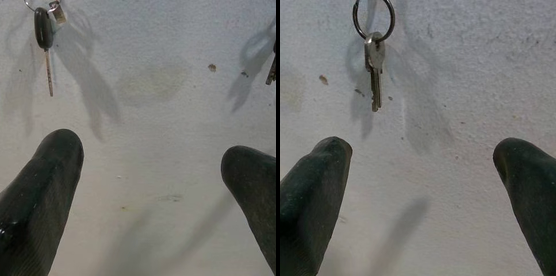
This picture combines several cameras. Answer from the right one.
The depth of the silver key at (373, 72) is 5.5in.
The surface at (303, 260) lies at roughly 2.4in from the camera.
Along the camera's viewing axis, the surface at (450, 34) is 4.8in out.
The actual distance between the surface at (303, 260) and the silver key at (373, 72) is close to 4.2in.
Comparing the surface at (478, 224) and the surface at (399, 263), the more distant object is the surface at (399, 263).
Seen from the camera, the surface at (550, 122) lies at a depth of 4.8in.
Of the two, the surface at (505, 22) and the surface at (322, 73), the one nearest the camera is the surface at (505, 22).
